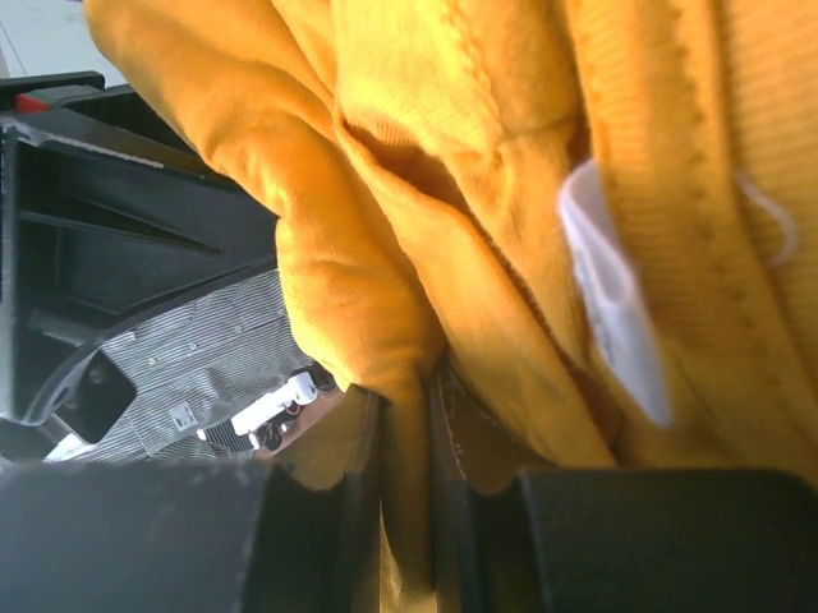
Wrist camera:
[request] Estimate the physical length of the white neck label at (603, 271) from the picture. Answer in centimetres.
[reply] 4.6
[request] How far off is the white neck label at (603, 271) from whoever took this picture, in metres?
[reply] 0.083
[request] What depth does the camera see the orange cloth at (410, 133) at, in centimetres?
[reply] 10.0
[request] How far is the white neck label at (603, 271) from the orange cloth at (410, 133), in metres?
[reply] 0.047
